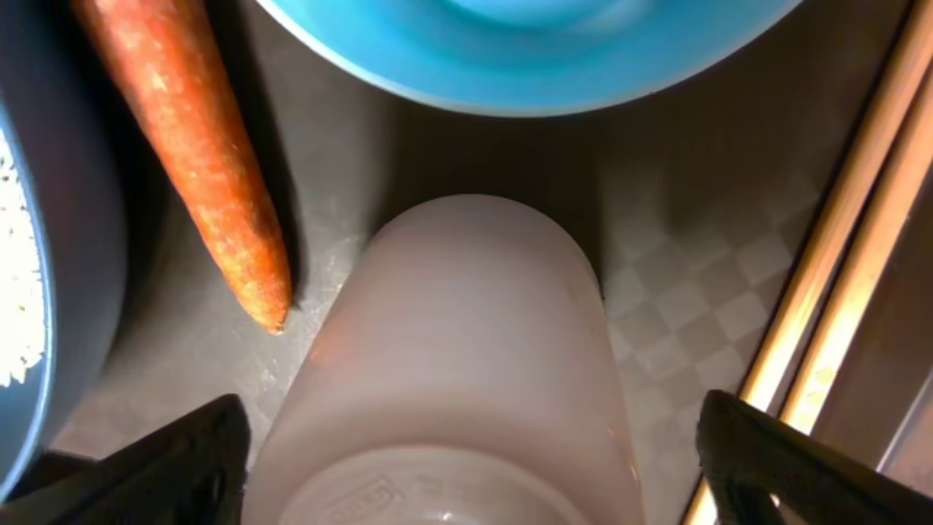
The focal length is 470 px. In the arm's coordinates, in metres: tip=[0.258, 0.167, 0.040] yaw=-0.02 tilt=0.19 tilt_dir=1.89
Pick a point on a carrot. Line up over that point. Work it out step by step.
Carrot: at (191, 146)
Spot straight below the gripper: (473, 336)
Gap right in the picture: about -0.066 m
Gap up in the picture: about 0.056 m
Picture right, in the arm's axes = (cos(yaw), sin(yaw)) = (cos(-0.02), sin(-0.02)) = (1.000, -0.020)
Picture up, in the arm's axes = (-sin(yaw), cos(yaw)) = (0.020, 1.000)
Move = gap right * picture right + gap up * picture up = -0.066 * (1.000, -0.020) + 0.056 * (0.020, 1.000) = (-0.065, 0.057) m
Goal = tip + move = (0.258, 0.167) + (-0.065, 0.057) = (0.193, 0.224) m
Length of the move = sqrt((-0.065)^2 + 0.057^2) = 0.086 m
Already lined up (within 0.02 m)? 0.086 >= 0.02, so no
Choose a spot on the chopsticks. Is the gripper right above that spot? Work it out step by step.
Chopsticks: at (844, 277)
Spot straight below the gripper: (473, 336)
Gap right in the picture: about 0.102 m
Gap up in the picture: about 0.022 m
Picture right, in the arm's axes = (cos(yaw), sin(yaw)) = (cos(-0.02), sin(-0.02)) = (1.000, -0.020)
Picture up, in the arm's axes = (-sin(yaw), cos(yaw)) = (0.020, 1.000)
Move = gap right * picture right + gap up * picture up = 0.102 * (1.000, -0.020) + 0.022 * (0.020, 1.000) = (0.102, 0.020) m
Goal = tip + move = (0.258, 0.167) + (0.102, 0.020) = (0.360, 0.187) m
Length of the move = sqrt(0.102^2 + 0.020^2) = 0.104 m
Lined up (within 0.02 m)? 0.104 >= 0.02, so no
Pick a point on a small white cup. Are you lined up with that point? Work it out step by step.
Small white cup: at (465, 350)
Spot straight below the gripper: (473, 336)
Gap right in the picture: about 0.001 m
Gap up in the picture: about 0.026 m, after correcting for the viewing angle (in raw pixels, the point is below the landing spot)
Picture right, in the arm's axes = (cos(yaw), sin(yaw)) = (cos(-0.02), sin(-0.02)) = (1.000, -0.020)
Picture up, in the arm's axes = (-sin(yaw), cos(yaw)) = (0.020, 1.000)
Move = gap right * picture right + gap up * picture up = 0.001 * (1.000, -0.020) + 0.026 * (0.020, 1.000) = (0.002, 0.026) m
Goal = tip + move = (0.258, 0.167) + (0.002, 0.026) = (0.260, 0.193) m
Length of the move = sqrt(0.002^2 + 0.026^2) = 0.026 m
Lined up (within 0.02 m)? 0.026 >= 0.02, so no
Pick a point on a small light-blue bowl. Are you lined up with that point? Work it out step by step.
Small light-blue bowl: at (526, 43)
Spot straight below the gripper: (473, 336)
Gap right in the picture: about 0.012 m
Gap up in the picture: about 0.080 m
Picture right, in the arm's axes = (cos(yaw), sin(yaw)) = (cos(-0.02), sin(-0.02)) = (1.000, -0.020)
Picture up, in the arm's axes = (-sin(yaw), cos(yaw)) = (0.020, 1.000)
Move = gap right * picture right + gap up * picture up = 0.012 * (1.000, -0.020) + 0.080 * (0.020, 1.000) = (0.014, 0.080) m
Goal = tip + move = (0.258, 0.167) + (0.014, 0.080) = (0.272, 0.247) m
Length of the move = sqrt(0.014^2 + 0.080^2) = 0.081 m
Lined up (within 0.02 m)? 0.081 >= 0.02, so no
